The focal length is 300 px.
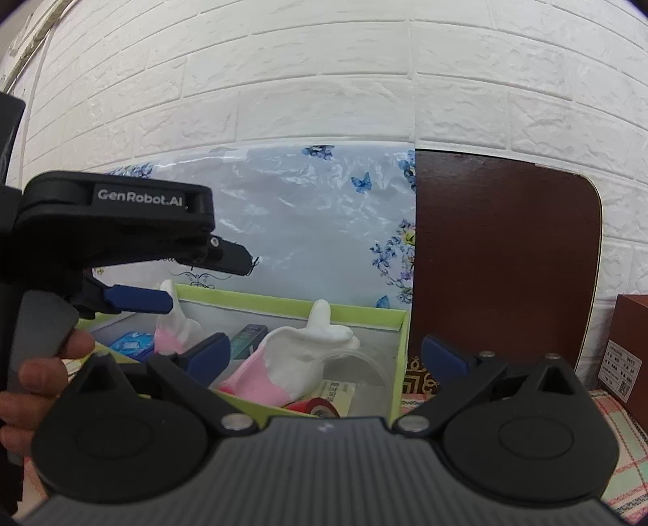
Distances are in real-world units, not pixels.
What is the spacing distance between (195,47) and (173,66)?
0.044 meters

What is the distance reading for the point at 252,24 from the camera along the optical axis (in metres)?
0.298

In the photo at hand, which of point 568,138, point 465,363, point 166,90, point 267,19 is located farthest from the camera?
point 166,90

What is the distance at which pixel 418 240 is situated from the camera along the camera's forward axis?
271mm

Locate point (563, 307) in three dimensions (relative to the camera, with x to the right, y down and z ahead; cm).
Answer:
(24.8, 4.7, 23.7)

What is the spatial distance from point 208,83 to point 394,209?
0.958ft

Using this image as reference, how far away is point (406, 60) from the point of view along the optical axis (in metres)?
0.265

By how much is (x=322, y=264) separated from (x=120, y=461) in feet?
0.869

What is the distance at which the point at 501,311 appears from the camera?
0.843 feet

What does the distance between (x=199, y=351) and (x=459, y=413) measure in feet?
0.297

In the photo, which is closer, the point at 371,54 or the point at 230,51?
the point at 371,54

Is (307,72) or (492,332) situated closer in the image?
(492,332)

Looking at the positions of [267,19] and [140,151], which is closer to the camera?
[267,19]

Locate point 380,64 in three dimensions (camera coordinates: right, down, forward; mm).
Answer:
(61, -215, 273)

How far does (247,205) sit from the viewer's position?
0.307 meters

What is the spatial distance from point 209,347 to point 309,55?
0.329m

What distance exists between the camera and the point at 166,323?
227 millimetres

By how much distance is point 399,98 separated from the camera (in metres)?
0.276

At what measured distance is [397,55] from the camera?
0.873 feet

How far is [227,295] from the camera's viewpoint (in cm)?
32.3

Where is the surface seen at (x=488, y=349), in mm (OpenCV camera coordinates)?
(167, 90, 265)

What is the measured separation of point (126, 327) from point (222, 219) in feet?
0.531

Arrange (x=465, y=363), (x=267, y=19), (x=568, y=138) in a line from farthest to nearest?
(x=267, y=19)
(x=568, y=138)
(x=465, y=363)
